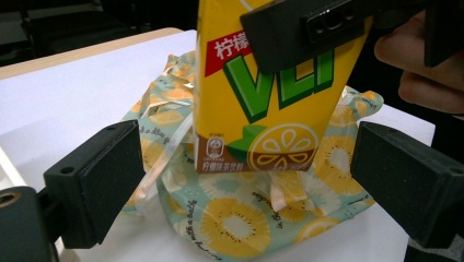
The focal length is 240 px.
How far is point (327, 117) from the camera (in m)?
0.108
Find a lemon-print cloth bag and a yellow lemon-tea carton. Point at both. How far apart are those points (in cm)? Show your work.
Lemon-print cloth bag: pixel (244, 214), depth ≈ 16.0 cm
Yellow lemon-tea carton: pixel (263, 111), depth ≈ 10.3 cm
Offset across the image ≈ 6.5 cm
Depth offset = 16.0 − 10.3 = 5.7 cm
Straight-line distance = √(offset across the image² + depth offset²) = √(6.5² + 5.7²) = 8.6 cm
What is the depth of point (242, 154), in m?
0.115
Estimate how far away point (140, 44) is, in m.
0.476
